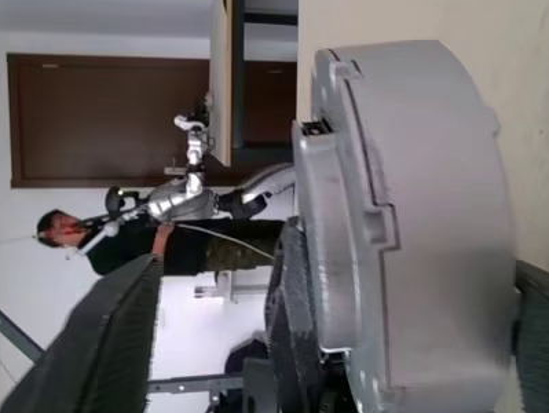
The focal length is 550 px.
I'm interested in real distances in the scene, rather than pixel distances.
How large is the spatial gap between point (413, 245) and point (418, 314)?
1.1 centimetres

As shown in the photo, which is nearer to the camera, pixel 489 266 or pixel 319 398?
pixel 489 266

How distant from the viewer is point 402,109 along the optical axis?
9.1 cm

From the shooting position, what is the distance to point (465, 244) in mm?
86

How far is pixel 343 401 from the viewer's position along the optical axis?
155 mm

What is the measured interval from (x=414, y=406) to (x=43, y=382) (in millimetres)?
60

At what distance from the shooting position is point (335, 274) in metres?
0.096

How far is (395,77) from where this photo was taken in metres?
0.095

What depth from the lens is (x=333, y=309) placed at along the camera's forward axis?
0.097 m

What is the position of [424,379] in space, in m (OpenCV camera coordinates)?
(0.025, 0.029, 0.090)

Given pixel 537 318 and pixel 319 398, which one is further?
pixel 319 398

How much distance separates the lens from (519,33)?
0.218m

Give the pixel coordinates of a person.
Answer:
[83,240]

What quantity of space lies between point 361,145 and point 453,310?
1.21 inches

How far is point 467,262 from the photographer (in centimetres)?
8.6

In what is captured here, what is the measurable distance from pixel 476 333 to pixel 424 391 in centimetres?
1.3

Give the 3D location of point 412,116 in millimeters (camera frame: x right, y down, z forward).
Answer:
(23, -15, 90)
